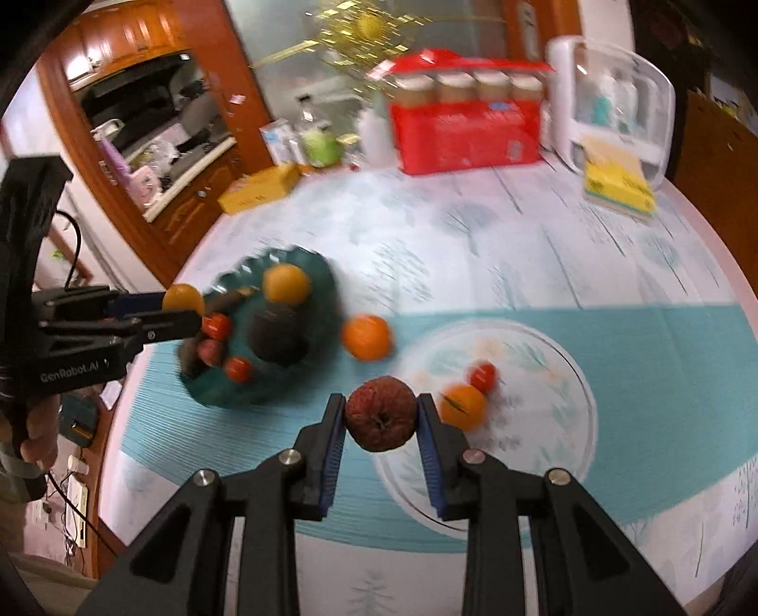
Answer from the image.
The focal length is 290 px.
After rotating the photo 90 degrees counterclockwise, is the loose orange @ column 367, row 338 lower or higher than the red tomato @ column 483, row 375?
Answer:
Lower.
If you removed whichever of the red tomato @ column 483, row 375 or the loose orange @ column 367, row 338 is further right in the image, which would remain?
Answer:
The loose orange.
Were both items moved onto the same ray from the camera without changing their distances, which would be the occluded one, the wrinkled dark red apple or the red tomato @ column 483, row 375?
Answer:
The red tomato.
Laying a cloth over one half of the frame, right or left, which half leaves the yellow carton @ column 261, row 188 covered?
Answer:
Left.
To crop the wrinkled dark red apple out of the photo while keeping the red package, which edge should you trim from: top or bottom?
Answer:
Bottom.
